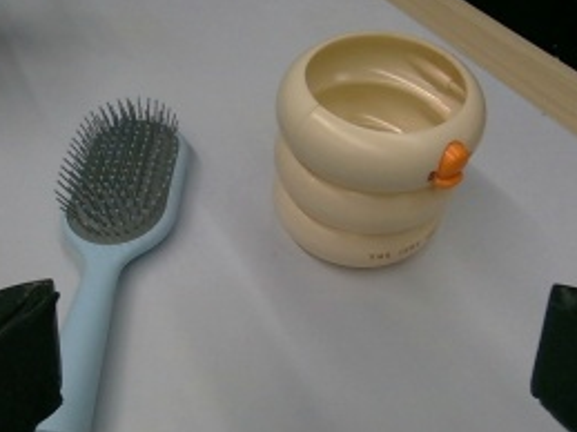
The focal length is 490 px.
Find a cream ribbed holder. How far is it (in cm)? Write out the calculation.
Position in the image: (379, 96)
Opposite edges: (379, 34), (379, 263)
Apparent size = 263 − 34 = 229 px
Physical size ≈ 12.4 cm
Distance from the camera = focal length × physical size / apparent size = 490 × 12.4 / 229 = 26.5 cm
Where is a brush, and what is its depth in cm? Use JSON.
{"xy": [121, 181], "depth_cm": 30.0}
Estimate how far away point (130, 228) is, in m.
0.285
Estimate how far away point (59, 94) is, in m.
0.389
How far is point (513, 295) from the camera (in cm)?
27.7
